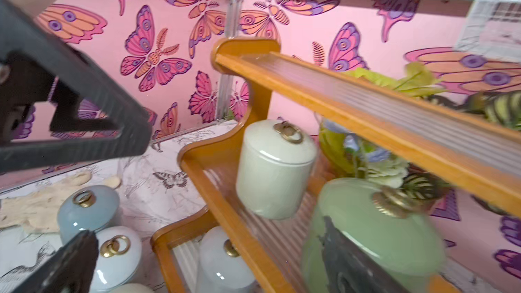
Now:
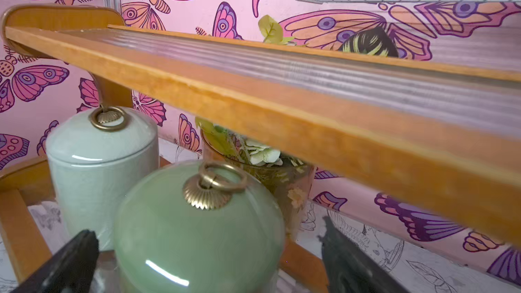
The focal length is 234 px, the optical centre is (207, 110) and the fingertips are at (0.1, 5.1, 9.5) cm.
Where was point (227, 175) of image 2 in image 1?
[402, 199]
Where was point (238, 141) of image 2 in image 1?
[361, 162]
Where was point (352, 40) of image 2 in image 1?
[511, 95]
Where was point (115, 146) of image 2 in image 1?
[297, 154]
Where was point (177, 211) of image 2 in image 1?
[370, 211]
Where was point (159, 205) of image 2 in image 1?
[354, 204]
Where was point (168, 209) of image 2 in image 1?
[362, 209]
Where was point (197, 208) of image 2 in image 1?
[385, 214]
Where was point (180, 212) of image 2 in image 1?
[372, 213]
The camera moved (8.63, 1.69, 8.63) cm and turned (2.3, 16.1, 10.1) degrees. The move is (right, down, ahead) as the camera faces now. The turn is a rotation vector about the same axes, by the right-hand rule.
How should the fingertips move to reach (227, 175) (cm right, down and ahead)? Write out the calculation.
Match in image 1: (402, 199)
Lens distortion: small
Without the rotation = (402, 199) rotated by (-2.3, -16.1, -10.1) degrees = (322, 169)
Shift in x = 322 - 227 = 95 px
Pixels from centre = 322 - 207 = 115 px
Depth = (focal length × move right - pixels from centre × move ahead) / shift = (234 × 8.63 - 115 × 8.63) / 95 = (2019.42 - 992.45) / 95 = 1026.97 / 95 = 10.8 cm
Right of the camera ≈ 0.9 cm
Down from the camera ≈ 2.8 cm
From the fingertips = (right, down, depth) - fingertips = (0.9, 2.8, 10.8) - (0.1, 5.1, 9.5) = (0.8, -2.3, 1.3) cm
Is that point where the fingertips would close? no
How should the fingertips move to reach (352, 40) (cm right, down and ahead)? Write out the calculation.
Match in image 1: (511, 95)
Lens distortion: small, but non-square pixels can throw off triangulation
Depth ≈ 25.6 cm
Right of the camera ≈ 15.9 cm
Down from the camera ≈ -7.1 cm
From the fingertips = (right, down, depth) - fingertips = (15.9, -7.1, 25.6) - (0.1, 5.1, 9.5) = (15.8, -12.2, 16.1) cm
Is that point where the fingertips would close? no
